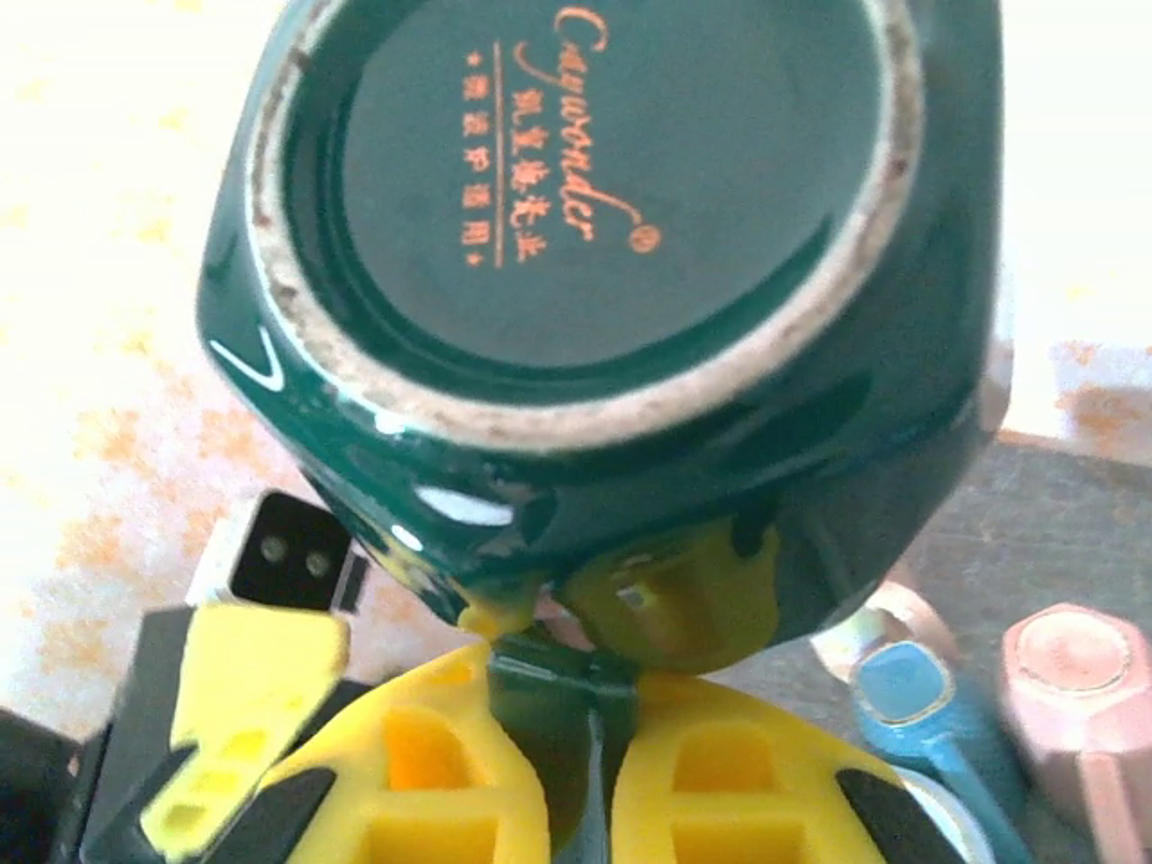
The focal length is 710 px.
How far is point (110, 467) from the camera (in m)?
0.600
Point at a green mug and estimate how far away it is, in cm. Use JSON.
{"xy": [602, 296], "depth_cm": 5.3}
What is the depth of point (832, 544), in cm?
6.7
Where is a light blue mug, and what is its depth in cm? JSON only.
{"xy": [926, 715], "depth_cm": 36.4}
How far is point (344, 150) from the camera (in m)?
0.062
